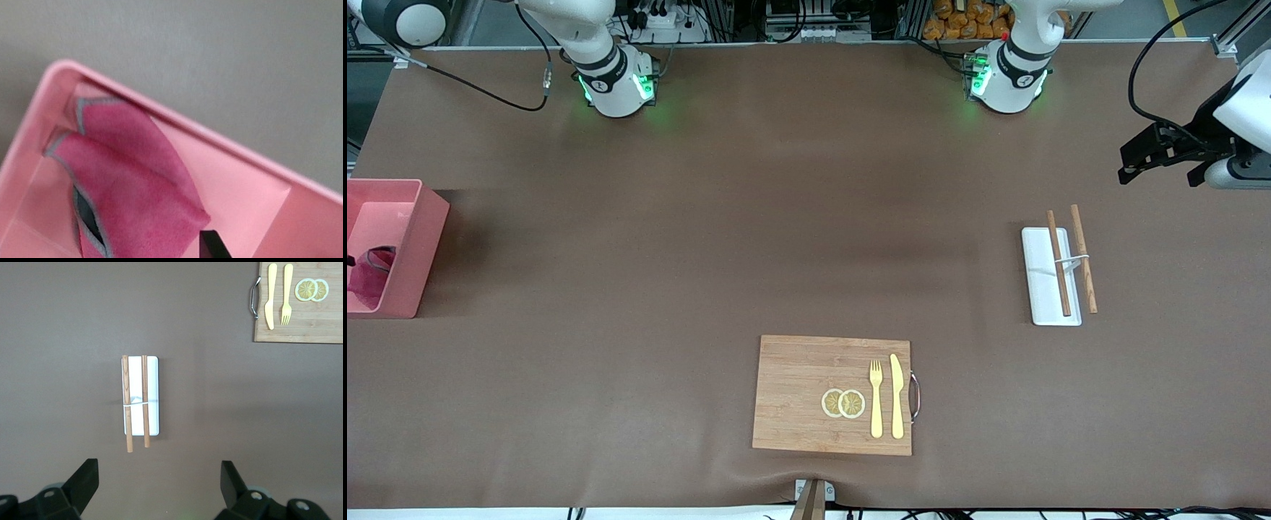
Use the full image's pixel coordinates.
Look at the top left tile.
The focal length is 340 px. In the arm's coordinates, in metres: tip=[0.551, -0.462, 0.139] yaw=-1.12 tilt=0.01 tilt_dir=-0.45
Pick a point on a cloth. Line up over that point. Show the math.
Cloth: pixel (134, 191)
Going straight down, the gripper lands at: (108, 166)
Error right in the picture ≈ 0.021 m
Error up in the picture ≈ -0.020 m
Picture right, in the arm's axes = (cos(yaw), sin(yaw)) = (cos(-1.12), sin(-1.12)) = (0.436, -0.900)
Picture up, in the arm's axes = (-sin(yaw), cos(yaw)) = (0.900, 0.436)
Move = error right × picture right + error up × picture up = 0.021 × (0.436, -0.900) + (-0.020) × (0.900, 0.436) = (-0.009, -0.028) m
Goal = tip + move = (0.551, -0.462) + (-0.009, -0.028) = (0.542, -0.490) m
Length of the move = √((-0.009)² + (-0.028)²) = 0.029 m
Lined up to begin with (within 0.02 m)? 0.029 ≥ 0.02, so no
